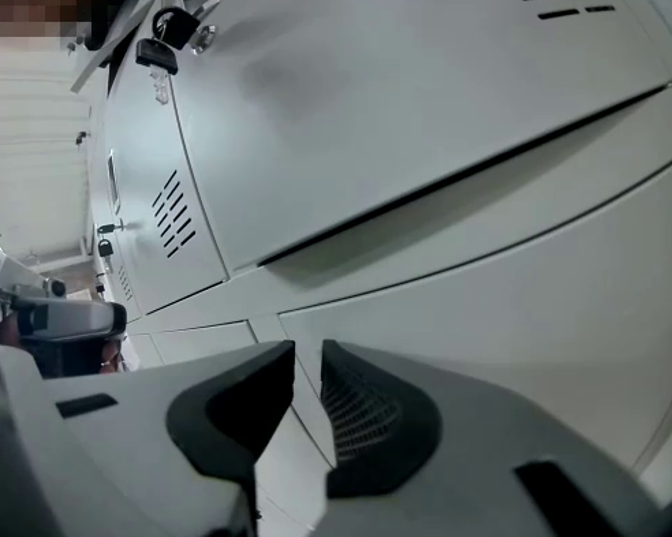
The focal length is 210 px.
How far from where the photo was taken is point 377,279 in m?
0.09

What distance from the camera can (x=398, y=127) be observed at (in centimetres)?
6.1

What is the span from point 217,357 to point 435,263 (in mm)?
186

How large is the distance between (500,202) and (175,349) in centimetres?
32.6

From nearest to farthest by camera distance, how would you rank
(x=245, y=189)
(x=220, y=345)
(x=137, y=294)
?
(x=245, y=189) → (x=220, y=345) → (x=137, y=294)

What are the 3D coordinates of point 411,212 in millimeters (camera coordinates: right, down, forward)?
(29, -21, 76)

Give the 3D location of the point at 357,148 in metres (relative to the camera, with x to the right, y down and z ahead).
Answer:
(0.008, -0.043, 0.067)

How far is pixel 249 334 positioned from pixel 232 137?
12.5cm

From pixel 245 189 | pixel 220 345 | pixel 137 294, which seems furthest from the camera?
pixel 137 294

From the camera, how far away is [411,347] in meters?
0.11

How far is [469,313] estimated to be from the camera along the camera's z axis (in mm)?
77

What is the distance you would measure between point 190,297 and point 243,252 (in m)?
0.11

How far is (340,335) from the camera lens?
4.48 inches

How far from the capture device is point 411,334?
0.353ft

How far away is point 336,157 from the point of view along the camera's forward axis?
0.07m

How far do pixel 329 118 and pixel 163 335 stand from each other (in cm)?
31.6

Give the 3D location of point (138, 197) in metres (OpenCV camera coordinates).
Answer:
(-0.222, -0.075, 0.164)

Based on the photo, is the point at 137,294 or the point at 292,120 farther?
the point at 137,294

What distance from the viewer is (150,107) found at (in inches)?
4.77

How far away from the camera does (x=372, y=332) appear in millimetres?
103

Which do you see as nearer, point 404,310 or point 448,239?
point 448,239

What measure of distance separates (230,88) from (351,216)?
0.311ft

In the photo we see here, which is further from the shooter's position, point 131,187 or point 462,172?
point 131,187
